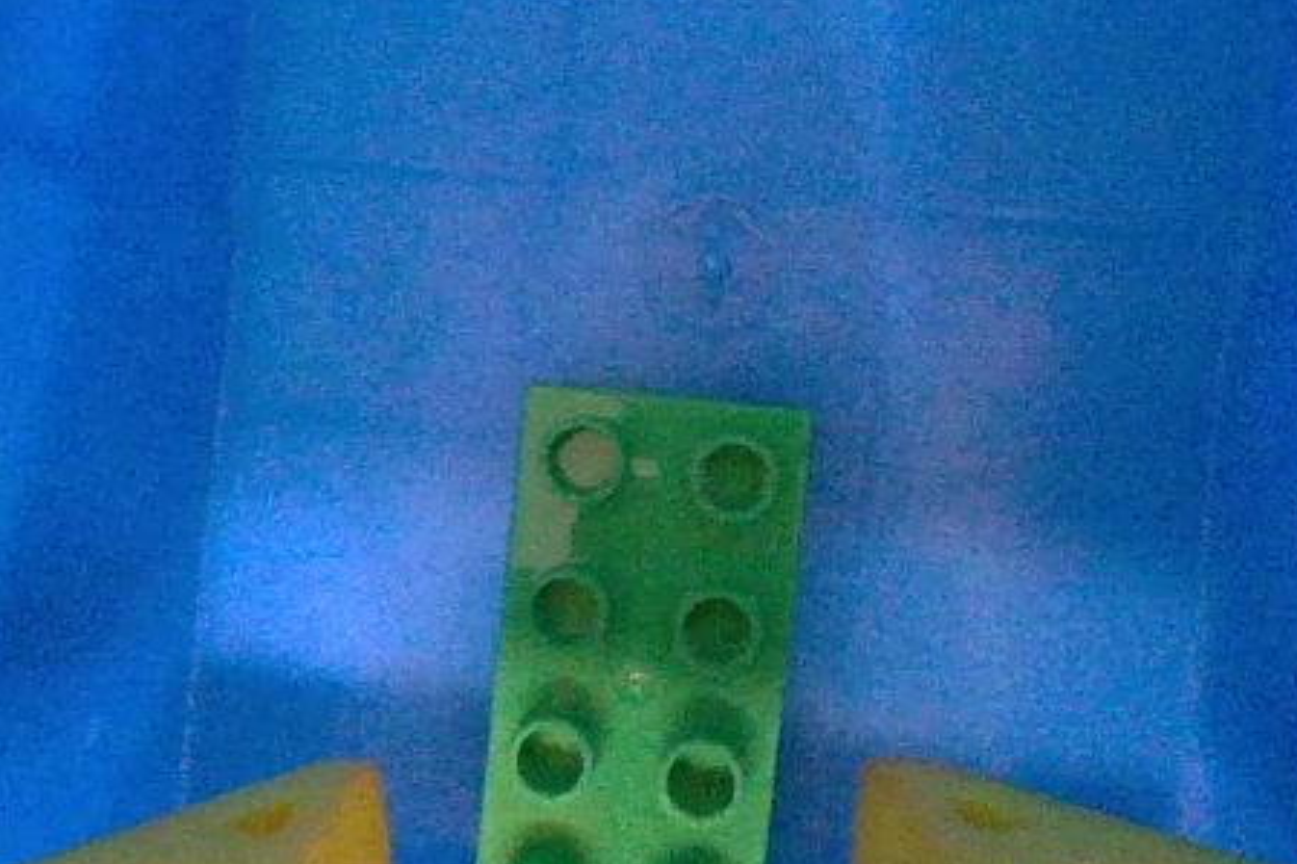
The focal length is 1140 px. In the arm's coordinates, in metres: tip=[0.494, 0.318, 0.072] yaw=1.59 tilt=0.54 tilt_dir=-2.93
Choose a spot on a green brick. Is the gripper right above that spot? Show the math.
Green brick: pixel (660, 504)
Going straight down, the gripper lands at: (647, 741)
Error right in the picture: about 0.001 m
Error up in the picture: about 0.025 m
Picture right, in the arm's axes = (cos(yaw), sin(yaw)) = (cos(1.59), sin(1.59)) = (-0.019, 1.000)
Picture up, in the arm's axes = (-sin(yaw), cos(yaw)) = (-1.000, -0.019)
Move = error right * picture right + error up * picture up = 0.001 * (-0.019, 1.000) + 0.025 * (-1.000, -0.019) = (-0.025, 0.001) m
Goal = tip + move = (0.494, 0.318) + (-0.025, 0.001) = (0.469, 0.319) m
Distance to move = sqrt((-0.025)^2 + 0.001^2) = 0.025 m
Lined up (within 0.02 m)? 0.025 >= 0.02, so no
